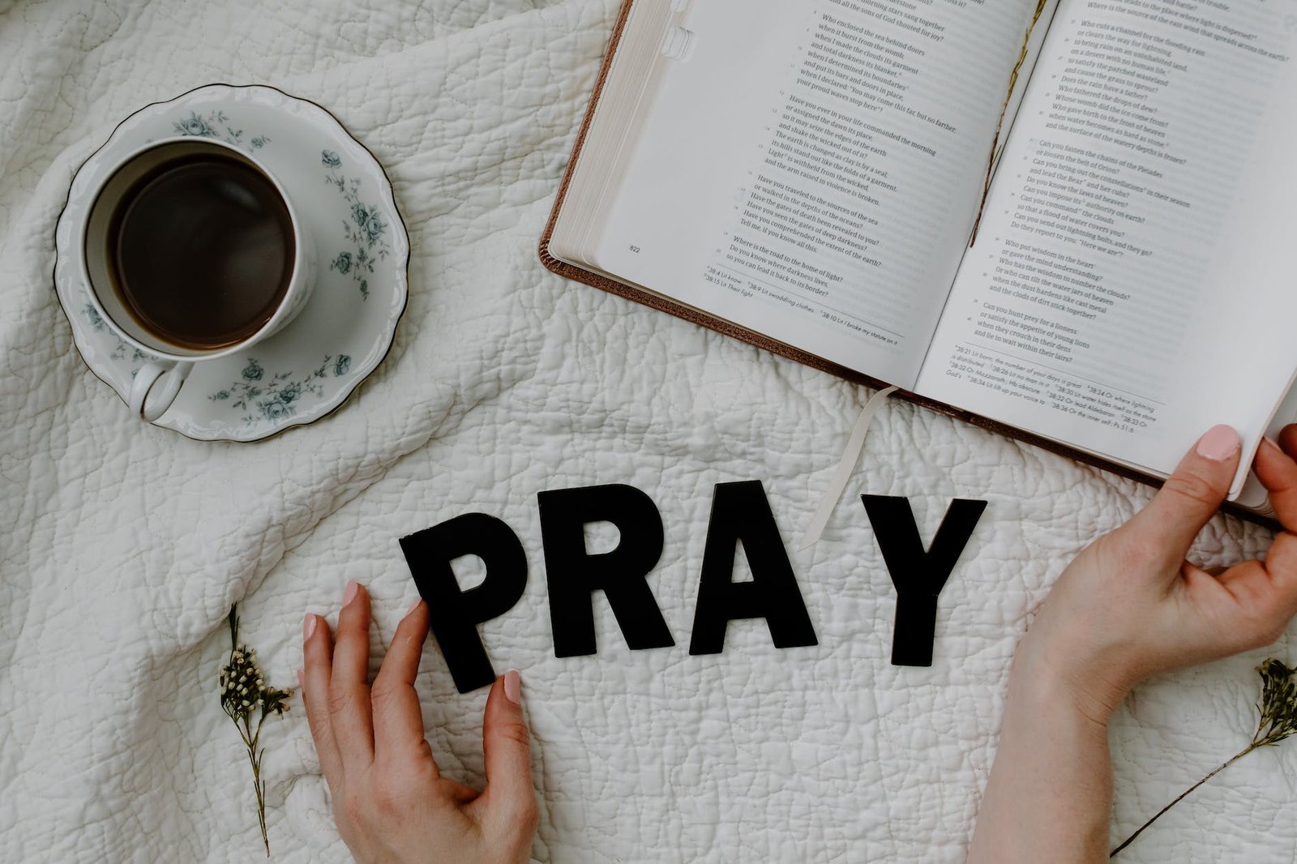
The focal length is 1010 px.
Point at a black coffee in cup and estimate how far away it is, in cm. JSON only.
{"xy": [201, 250], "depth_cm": 40.4}
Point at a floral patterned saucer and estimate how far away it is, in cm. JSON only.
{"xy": [340, 284], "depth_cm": 41.9}
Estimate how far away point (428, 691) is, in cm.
46.0
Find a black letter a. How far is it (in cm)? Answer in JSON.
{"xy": [764, 565], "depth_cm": 44.9}
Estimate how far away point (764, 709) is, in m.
0.46
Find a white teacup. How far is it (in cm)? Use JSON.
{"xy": [118, 308], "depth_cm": 38.3}
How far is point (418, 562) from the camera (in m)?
0.45
